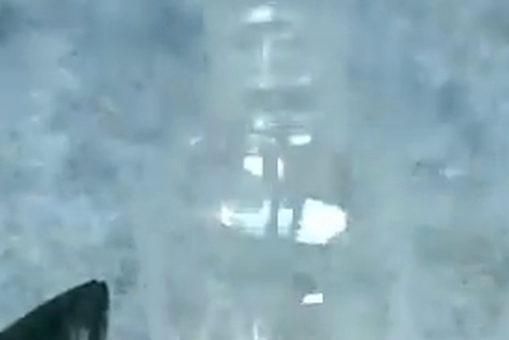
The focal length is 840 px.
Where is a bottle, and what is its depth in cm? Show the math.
Location: (271, 297)
Endpoints: (149, 320), (391, 284)
Apparent span = √((391 − 149)² + (320 − 284)²) = 245 px
Actual span ≈ 4.6 cm
Depth = focal length × actual span / apparent span = 840 × 4.6 / 245 = 15.8 cm
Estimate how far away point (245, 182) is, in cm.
14.6
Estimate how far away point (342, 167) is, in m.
0.142
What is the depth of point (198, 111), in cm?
13.9
